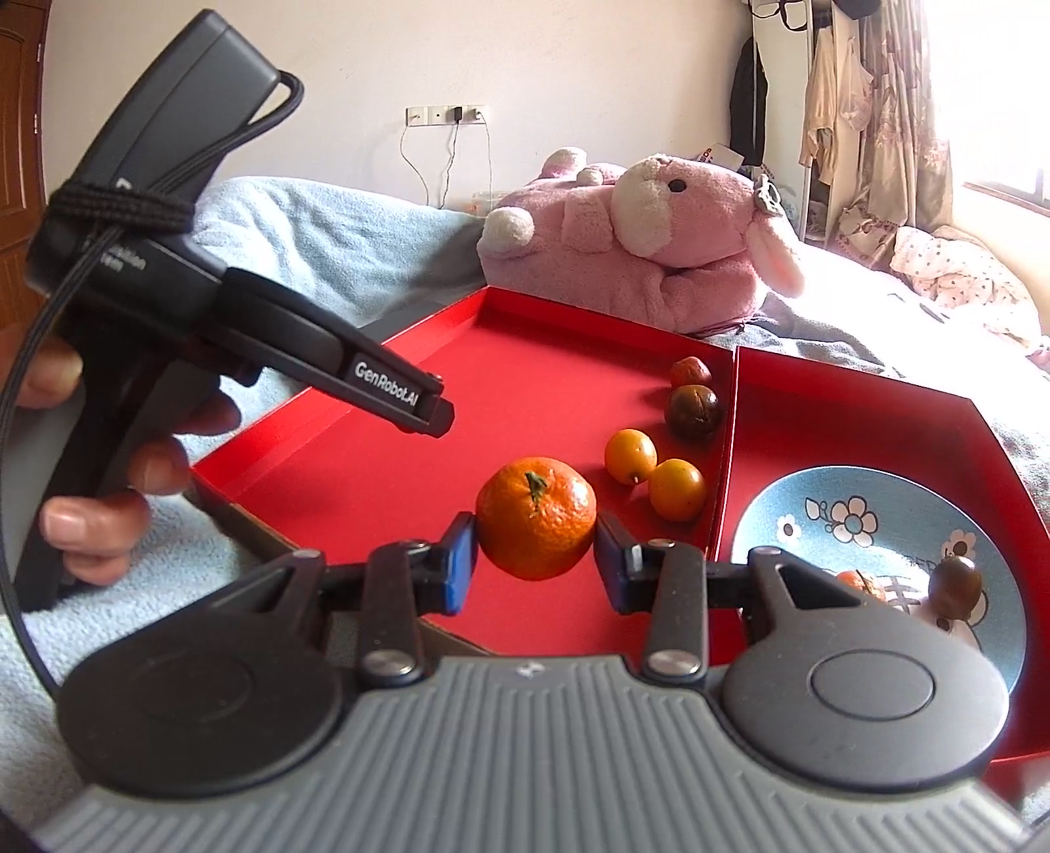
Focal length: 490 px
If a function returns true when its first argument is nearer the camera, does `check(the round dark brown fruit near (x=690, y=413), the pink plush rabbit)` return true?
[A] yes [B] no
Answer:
A
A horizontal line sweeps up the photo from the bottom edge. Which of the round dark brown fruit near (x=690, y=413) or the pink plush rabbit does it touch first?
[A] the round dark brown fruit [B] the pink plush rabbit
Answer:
A
